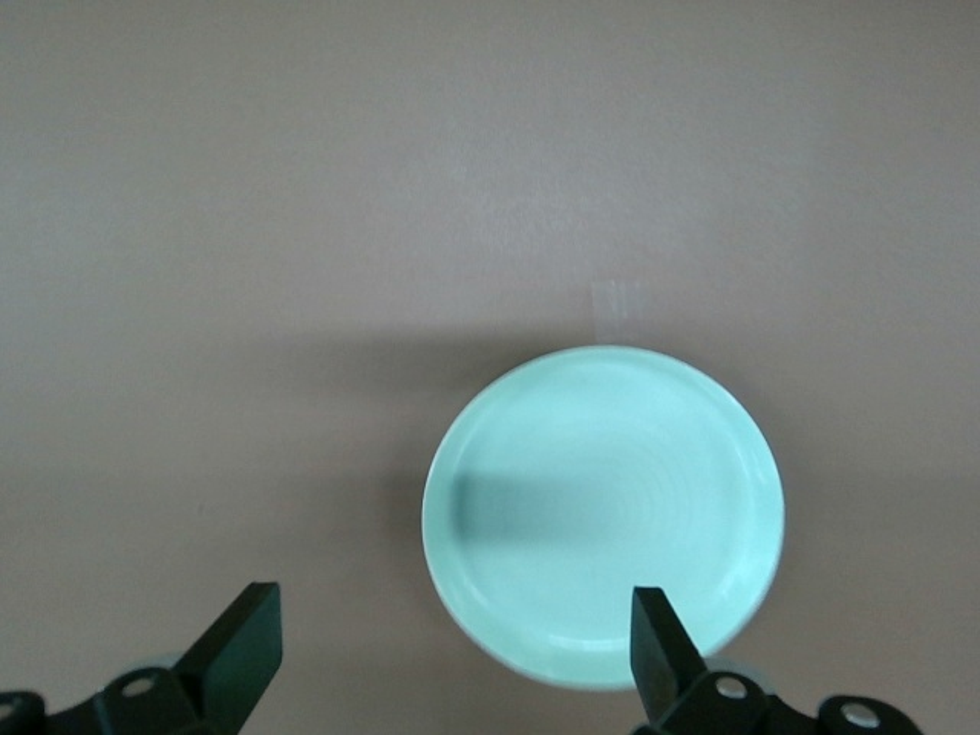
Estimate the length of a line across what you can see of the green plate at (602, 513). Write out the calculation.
True size ≈ 18.6 cm
Opposite edges: (435, 585), (767, 446)
Size in the image = √((767 - 435)² + (585 - 446)²) = 360 px
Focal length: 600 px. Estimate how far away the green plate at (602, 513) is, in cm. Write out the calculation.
Depth = focal length · true size / size in the image = 600 · 18.6 / 360 = 31.0 cm
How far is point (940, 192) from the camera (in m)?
0.288
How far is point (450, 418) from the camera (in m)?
0.315
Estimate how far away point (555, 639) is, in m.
0.328
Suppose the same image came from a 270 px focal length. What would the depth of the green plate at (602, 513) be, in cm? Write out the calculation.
Depth = focal length · true size / size in the image = 270 · 18.6 / 360 = 13.9 cm
